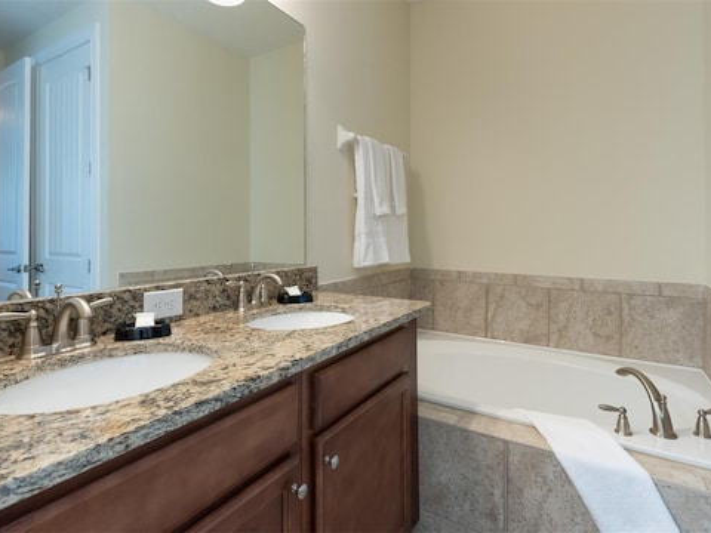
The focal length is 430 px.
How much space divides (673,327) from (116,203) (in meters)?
2.51

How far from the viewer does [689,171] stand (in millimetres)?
2120

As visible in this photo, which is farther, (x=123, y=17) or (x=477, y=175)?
(x=477, y=175)

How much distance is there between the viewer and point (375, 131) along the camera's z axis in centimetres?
248

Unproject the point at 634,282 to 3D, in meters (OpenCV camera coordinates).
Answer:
(1.44, 0.08, 2.26)

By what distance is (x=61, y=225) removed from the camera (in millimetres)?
1104

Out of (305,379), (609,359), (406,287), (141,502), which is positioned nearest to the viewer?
(141,502)

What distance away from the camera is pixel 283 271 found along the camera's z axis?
70.0 inches

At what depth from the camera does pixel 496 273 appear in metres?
2.63

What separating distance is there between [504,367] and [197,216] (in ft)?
6.03

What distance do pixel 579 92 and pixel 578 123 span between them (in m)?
0.17

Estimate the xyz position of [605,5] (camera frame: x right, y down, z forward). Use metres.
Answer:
(1.29, -1.36, 2.27)

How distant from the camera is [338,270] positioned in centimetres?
219

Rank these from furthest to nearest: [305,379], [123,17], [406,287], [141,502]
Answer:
[406,287], [123,17], [305,379], [141,502]

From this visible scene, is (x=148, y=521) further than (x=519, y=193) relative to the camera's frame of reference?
No

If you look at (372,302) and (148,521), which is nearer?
(148,521)

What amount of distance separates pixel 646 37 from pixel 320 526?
260cm

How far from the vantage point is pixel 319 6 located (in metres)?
2.03

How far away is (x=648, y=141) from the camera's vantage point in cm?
220

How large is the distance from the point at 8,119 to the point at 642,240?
8.57ft

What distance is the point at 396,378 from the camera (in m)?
1.39

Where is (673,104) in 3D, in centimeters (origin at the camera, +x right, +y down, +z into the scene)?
(154, -79, 213)

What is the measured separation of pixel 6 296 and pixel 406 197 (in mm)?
2193
